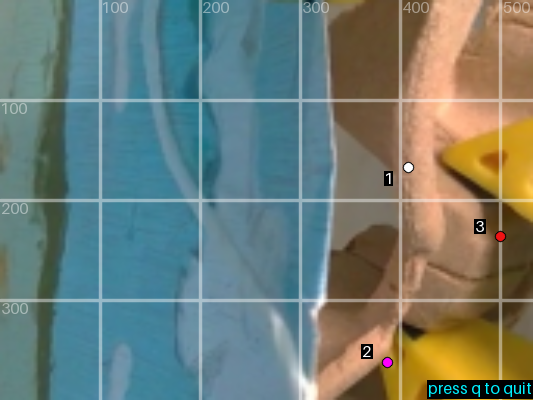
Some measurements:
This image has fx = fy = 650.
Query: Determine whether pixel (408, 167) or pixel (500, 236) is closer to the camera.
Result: Pixel (408, 167)
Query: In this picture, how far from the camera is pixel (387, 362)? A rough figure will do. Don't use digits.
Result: Fourteen centimetres
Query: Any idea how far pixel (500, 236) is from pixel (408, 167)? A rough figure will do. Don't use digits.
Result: Three centimetres
